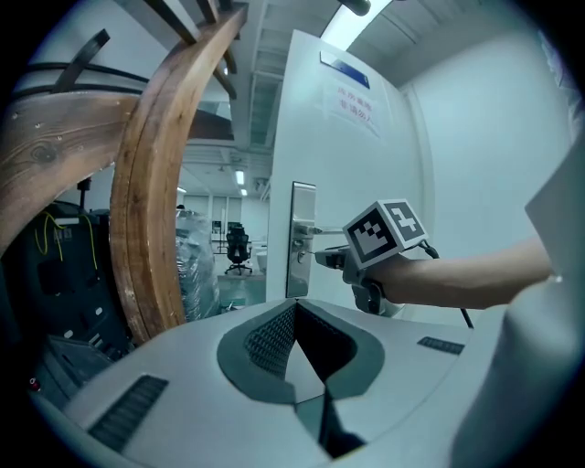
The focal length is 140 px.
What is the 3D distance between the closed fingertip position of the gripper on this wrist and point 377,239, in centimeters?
11.4

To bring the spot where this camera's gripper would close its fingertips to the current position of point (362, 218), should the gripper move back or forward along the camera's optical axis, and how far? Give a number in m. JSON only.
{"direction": "forward", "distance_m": 0.061}

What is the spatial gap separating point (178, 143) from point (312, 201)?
45.1 cm

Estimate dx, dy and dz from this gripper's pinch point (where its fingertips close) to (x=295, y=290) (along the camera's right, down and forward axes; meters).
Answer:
(-0.003, 0.112, 0.273)

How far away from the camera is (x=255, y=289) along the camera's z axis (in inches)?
87.32

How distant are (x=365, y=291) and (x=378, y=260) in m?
0.081

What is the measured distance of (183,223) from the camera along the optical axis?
2.202 feet

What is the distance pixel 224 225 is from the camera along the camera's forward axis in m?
3.578

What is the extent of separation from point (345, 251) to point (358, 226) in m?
0.057

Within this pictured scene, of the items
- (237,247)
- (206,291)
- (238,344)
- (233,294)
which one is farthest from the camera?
(237,247)

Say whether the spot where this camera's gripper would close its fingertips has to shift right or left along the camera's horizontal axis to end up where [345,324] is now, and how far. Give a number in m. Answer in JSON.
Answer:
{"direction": "right", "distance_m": 0.019}

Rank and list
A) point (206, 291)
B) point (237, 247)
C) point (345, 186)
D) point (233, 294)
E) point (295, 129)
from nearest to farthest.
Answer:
1. point (295, 129)
2. point (345, 186)
3. point (206, 291)
4. point (233, 294)
5. point (237, 247)

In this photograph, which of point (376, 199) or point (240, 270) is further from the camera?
point (240, 270)

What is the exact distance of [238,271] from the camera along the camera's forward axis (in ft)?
9.952

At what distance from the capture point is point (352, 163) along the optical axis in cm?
41.6

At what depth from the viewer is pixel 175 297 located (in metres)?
0.348

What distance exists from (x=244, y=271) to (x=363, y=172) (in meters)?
3.212

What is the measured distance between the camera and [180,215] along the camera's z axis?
67.3 centimetres

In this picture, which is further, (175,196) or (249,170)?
(249,170)

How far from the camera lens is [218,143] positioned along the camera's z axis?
77.28 inches

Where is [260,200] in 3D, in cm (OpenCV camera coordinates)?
(-89.0, -85.8, 351.2)

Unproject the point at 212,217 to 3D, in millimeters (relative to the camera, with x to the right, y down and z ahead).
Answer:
(-2236, -445, 3460)

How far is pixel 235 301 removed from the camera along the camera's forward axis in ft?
5.414

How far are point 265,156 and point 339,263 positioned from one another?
2.877 meters

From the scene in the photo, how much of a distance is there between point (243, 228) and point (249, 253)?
0.634m

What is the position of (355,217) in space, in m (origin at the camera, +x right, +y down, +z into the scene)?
(0.204, -0.054, 0.437)
